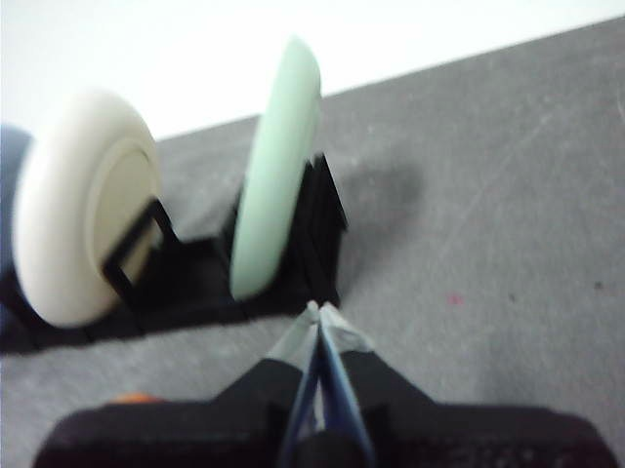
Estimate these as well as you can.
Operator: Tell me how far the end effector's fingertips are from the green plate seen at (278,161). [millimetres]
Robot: 141 millimetres
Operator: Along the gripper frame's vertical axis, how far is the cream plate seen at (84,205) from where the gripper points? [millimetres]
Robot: down 23 millimetres
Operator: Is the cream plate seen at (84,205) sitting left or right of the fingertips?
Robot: left
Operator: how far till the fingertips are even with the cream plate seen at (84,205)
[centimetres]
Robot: 18.4 centimetres
